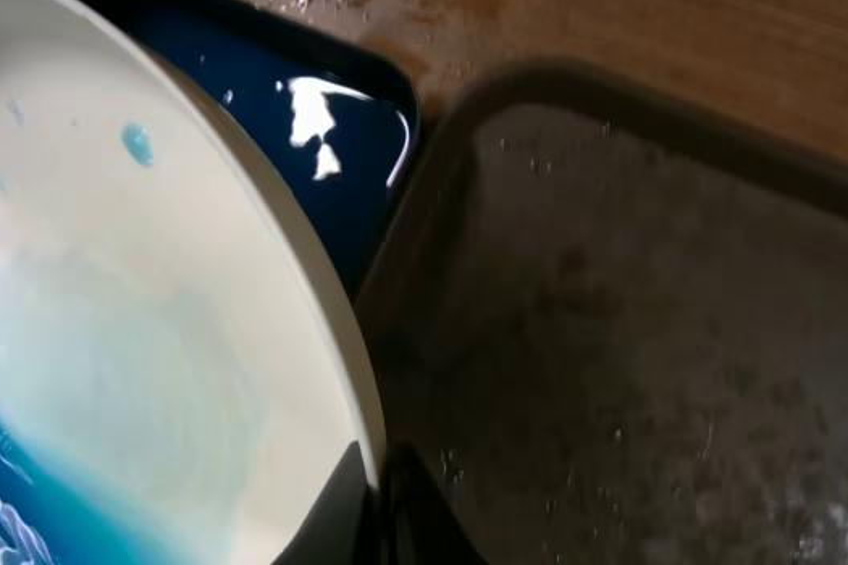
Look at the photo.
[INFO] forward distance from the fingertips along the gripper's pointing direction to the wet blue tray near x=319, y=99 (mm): 175
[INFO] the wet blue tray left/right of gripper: left
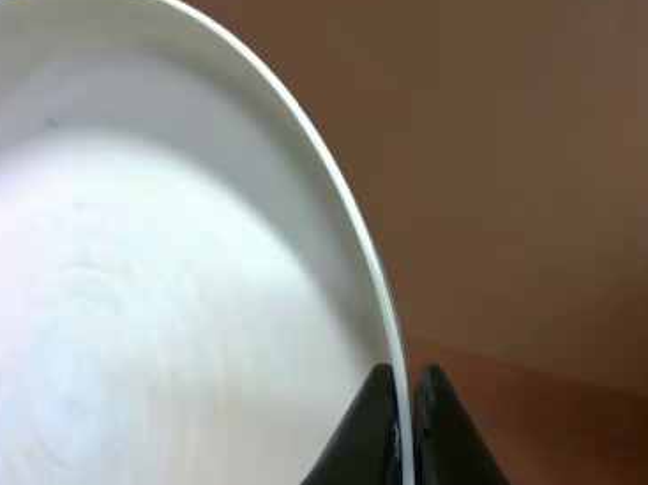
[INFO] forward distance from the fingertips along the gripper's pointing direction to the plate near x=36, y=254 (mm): 41
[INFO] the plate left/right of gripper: left
